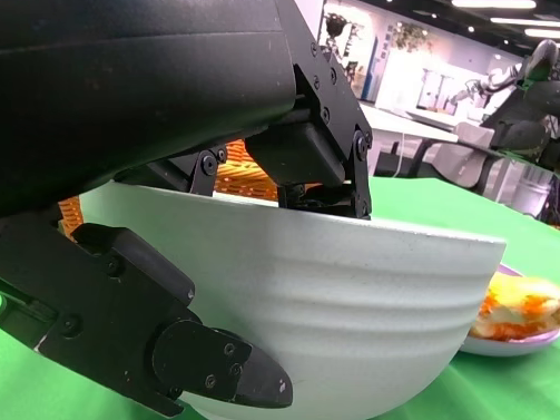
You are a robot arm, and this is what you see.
How far is pixel 90,407 from where the picture was taken?
about 22.2 cm

Between pixel 86,127 and pixel 445,393, how far is it?
about 29.0 cm

From the camera, how far is pixel 445,393?
about 27.5 cm

Roughly how much farther back than pixel 514,306 is pixel 351,44?
about 524.7 cm

How far into the scene is pixel 131,349, counting from the camera?
about 7.3 cm

What's the camera's distance to pixel 382,417?
about 24.7 cm

what depth is pixel 86,127 at
about 5.3 cm

